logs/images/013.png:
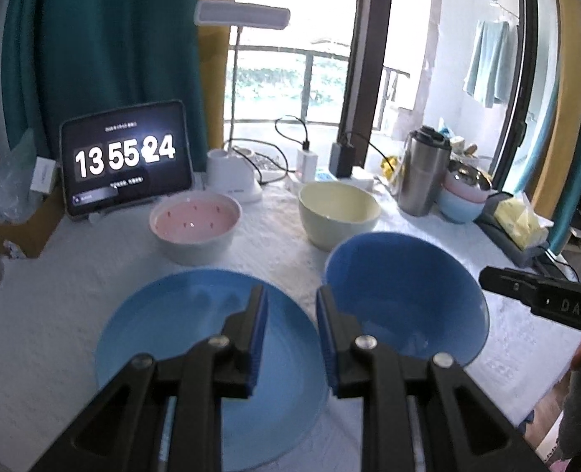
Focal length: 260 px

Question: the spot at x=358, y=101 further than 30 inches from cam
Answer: No.

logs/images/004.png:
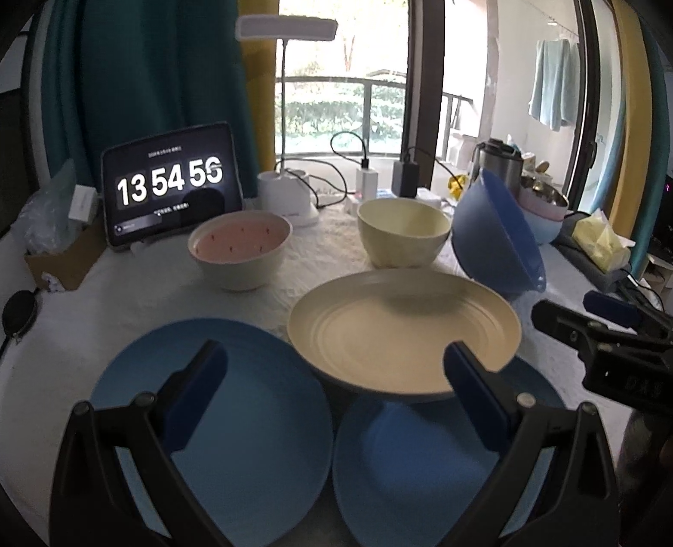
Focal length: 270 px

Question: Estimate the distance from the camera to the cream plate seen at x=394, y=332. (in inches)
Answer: ~8.9 inches.

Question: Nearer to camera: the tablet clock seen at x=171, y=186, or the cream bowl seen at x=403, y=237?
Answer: The cream bowl.

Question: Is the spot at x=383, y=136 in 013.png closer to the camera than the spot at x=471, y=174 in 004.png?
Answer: No.

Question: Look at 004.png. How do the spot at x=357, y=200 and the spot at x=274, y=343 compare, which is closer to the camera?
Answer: The spot at x=274, y=343.

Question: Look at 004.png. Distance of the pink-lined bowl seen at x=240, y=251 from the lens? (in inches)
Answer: ~12.8 inches.

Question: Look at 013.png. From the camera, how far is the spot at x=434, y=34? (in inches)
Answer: ~57.4 inches.

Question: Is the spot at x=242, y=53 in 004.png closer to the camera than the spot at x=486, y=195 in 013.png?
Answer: Yes.

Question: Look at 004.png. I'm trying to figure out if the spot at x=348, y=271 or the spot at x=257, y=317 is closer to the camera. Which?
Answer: The spot at x=257, y=317.

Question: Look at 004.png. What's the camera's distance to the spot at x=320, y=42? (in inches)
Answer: ~53.1 inches.

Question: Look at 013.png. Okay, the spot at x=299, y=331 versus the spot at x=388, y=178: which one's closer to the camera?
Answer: The spot at x=299, y=331.

